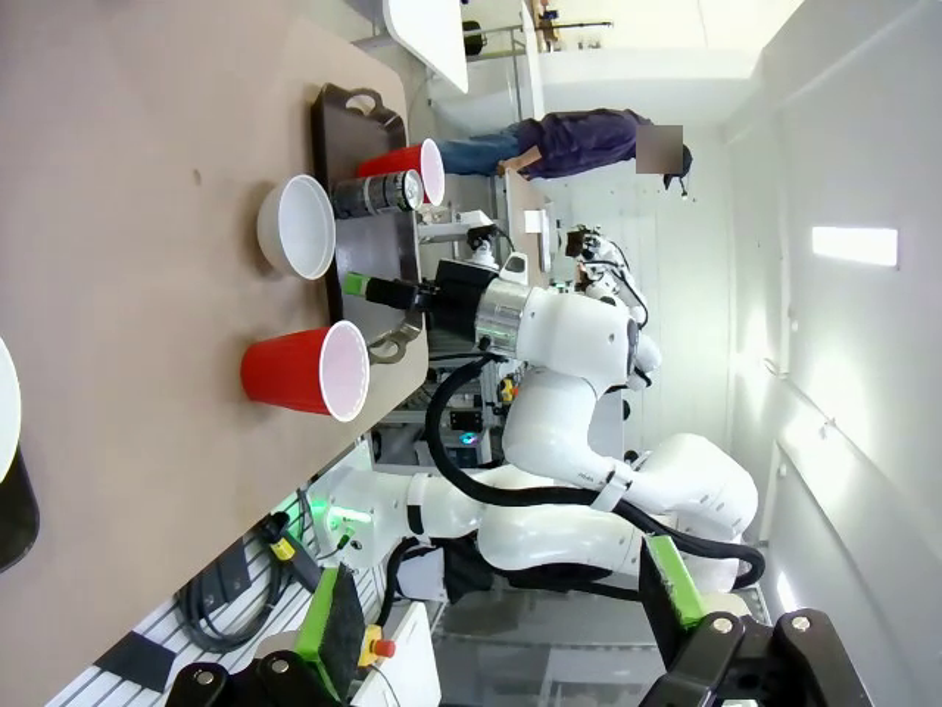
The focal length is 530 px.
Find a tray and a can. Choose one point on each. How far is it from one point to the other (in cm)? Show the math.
Tray: at (377, 246), depth ≈ 81.2 cm
Can: at (398, 192), depth ≈ 62.3 cm
Offset across the image ≈ 6.3 cm
Depth offset = 81.2 − 62.3 = 18.9 cm
Total distance = √(offset across the image² + depth offset²) = √(6.3² + 18.9²) = 19.9 cm
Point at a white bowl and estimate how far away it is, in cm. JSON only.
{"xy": [296, 227], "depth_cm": 58.1}
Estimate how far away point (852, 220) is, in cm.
233.5
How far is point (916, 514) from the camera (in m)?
1.753
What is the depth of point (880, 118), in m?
1.909
